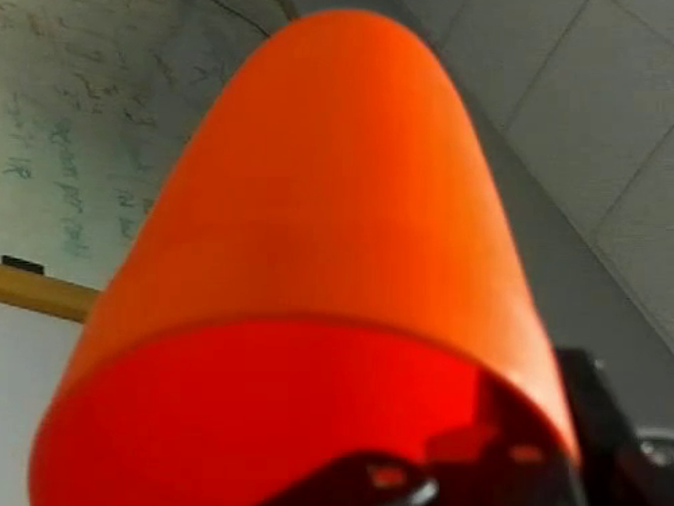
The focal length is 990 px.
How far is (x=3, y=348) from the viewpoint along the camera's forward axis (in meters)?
1.080

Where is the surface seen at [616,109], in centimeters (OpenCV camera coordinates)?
(60.1, -30.5, 215.2)

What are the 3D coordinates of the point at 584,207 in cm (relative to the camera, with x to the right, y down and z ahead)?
(54.1, -9.8, 217.3)

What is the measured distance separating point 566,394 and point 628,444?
17 mm

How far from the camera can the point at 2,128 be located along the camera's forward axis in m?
1.459

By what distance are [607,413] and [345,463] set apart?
1.69 inches

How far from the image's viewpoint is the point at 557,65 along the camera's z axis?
2.388m

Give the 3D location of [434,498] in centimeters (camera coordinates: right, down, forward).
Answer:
(1.2, 3.0, 11.9)

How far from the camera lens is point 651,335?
1.903 metres

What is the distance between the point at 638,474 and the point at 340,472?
1.47 inches

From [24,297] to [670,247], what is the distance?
1256 mm

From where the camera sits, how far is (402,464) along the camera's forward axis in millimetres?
121

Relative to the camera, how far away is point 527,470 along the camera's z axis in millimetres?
122

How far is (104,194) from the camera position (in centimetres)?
144.9

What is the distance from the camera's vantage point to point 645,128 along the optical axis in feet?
6.750

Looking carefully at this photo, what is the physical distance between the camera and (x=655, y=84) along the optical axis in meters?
2.053
